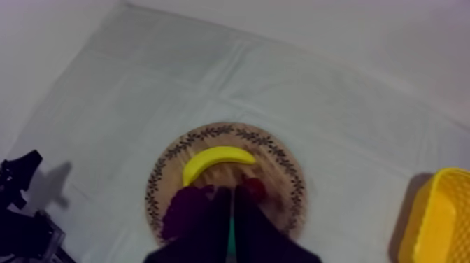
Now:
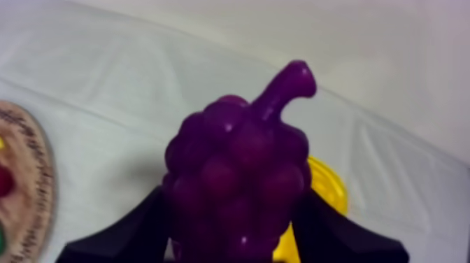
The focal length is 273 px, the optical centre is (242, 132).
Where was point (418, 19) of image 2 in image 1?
out of view
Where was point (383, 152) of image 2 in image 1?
out of view
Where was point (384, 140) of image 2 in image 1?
out of view
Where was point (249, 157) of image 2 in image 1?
moved
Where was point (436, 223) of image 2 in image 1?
out of view
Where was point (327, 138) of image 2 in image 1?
out of view
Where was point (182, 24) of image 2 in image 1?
[387, 75]
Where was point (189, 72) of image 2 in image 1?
[397, 113]
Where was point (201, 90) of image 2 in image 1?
[406, 127]
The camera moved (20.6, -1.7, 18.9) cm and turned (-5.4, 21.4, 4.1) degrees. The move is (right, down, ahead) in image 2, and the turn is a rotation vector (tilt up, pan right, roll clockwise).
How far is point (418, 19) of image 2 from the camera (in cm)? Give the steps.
In image 1: out of view, so can't triangulate
Estimated depth ≈ 31.9 cm
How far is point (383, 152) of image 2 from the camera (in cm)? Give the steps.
In image 1: out of view, so can't triangulate
Estimated depth ≈ 46.5 cm
